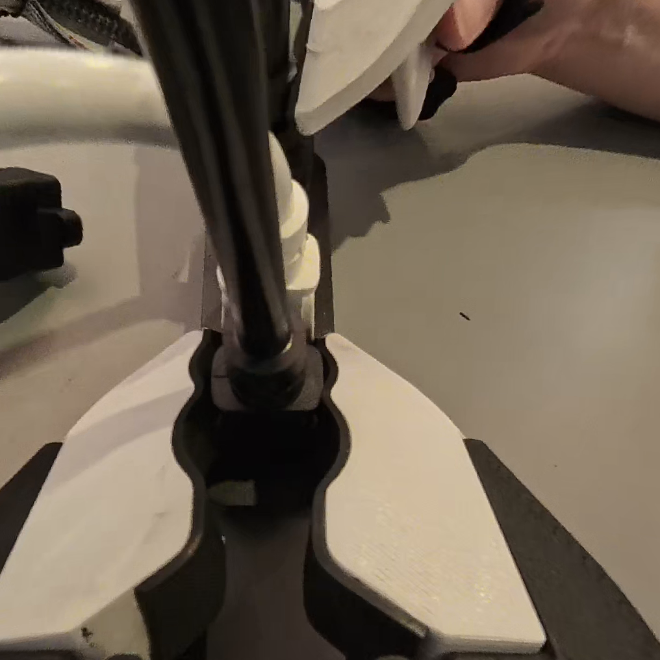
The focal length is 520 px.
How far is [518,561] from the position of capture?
0.07 metres

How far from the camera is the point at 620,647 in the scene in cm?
6.3

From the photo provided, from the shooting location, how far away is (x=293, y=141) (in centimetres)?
12.1

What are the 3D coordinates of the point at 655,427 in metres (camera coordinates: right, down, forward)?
(0.123, 0.040, 0.214)

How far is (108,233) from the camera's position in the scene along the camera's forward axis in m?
0.18

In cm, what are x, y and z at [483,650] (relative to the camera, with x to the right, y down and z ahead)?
(1.8, 3.9, 6.1)

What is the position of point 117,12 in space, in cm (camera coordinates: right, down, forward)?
(-8.2, -11.8, 20.4)

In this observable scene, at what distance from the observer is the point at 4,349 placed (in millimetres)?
146

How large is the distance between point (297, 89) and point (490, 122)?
18.0 cm

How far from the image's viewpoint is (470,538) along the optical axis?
0.08 metres

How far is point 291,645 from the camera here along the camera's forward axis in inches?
5.31

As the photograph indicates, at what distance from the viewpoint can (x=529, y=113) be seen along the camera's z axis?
28.1 cm

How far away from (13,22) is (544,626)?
25.7 centimetres

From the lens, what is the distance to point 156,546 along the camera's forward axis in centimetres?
6.9
